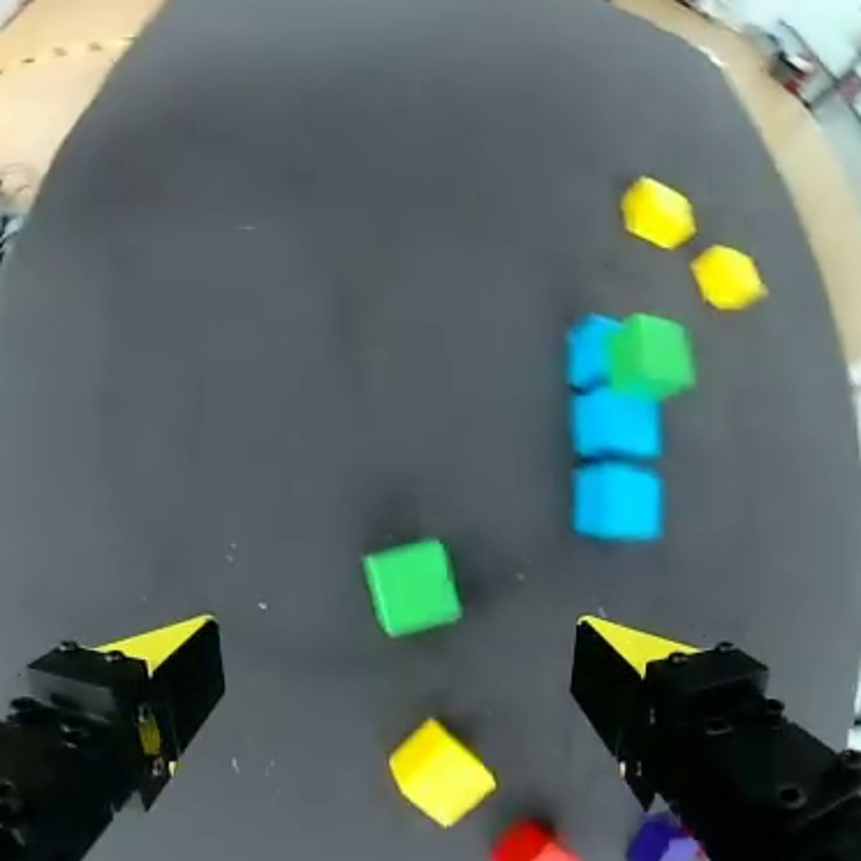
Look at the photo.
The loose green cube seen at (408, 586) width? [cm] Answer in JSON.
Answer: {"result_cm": 3.4}
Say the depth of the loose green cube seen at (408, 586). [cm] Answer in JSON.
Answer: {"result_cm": 18.1}
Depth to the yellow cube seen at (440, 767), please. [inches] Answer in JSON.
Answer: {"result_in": 6.6}
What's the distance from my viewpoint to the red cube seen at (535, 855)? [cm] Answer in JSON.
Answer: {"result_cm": 16.9}
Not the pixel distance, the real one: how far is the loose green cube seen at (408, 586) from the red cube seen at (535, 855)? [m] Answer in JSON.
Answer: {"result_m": 0.153}
